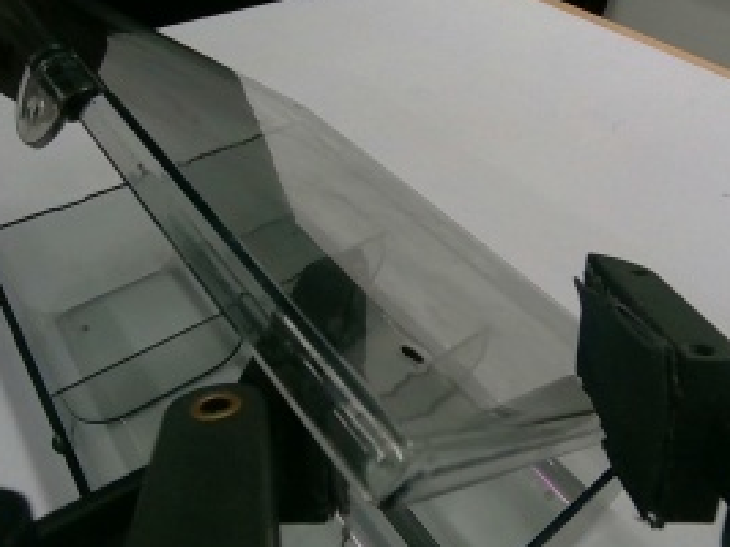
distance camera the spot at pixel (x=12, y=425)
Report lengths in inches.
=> 8.1 in
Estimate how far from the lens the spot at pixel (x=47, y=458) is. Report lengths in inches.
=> 7.7 in
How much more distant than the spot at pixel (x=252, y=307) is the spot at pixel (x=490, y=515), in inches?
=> 3.6 in
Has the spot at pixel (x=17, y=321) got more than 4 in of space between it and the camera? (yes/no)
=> Yes
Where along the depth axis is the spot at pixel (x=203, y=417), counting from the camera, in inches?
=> 2.7 in
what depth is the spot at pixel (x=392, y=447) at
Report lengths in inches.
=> 2.5 in
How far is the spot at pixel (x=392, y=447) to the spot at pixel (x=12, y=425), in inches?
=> 7.3 in
